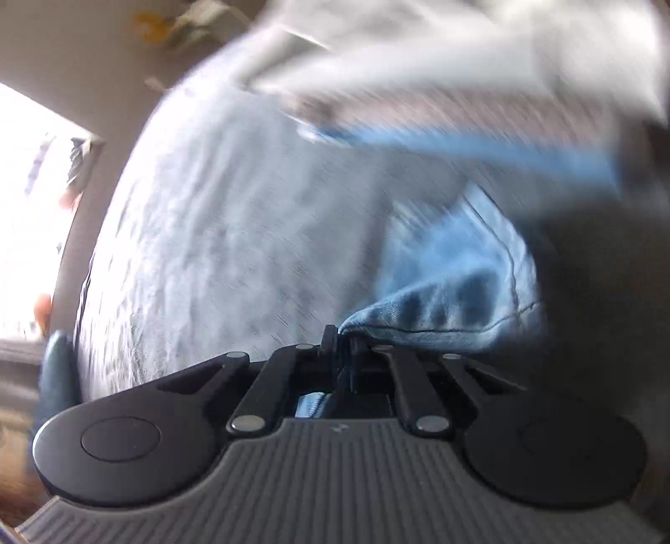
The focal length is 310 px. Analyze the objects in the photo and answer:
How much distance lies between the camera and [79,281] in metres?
1.486

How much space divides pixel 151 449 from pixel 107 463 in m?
0.011

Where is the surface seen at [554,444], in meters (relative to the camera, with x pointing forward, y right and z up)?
(0.047, 0.045, -0.036)

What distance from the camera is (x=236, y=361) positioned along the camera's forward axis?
0.284 ft

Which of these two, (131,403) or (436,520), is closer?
(436,520)

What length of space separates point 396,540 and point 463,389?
0.152ft

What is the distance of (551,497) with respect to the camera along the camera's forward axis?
0.114 ft

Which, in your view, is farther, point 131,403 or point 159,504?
point 131,403

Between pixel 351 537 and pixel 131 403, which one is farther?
pixel 131 403

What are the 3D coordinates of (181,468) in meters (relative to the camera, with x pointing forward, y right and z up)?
(0.044, -0.030, -0.036)

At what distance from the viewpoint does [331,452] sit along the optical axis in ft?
0.173

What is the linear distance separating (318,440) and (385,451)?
1.4cm

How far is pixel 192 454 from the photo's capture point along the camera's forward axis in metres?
0.049

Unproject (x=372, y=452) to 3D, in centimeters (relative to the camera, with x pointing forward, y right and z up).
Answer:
(5.3, 0.6, -3.4)

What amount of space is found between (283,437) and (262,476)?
11 mm

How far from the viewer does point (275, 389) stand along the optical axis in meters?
0.074

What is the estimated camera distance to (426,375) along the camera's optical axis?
0.078m

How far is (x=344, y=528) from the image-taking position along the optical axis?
36 mm

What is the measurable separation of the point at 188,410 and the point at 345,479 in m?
0.039

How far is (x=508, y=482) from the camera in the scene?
0.041 m
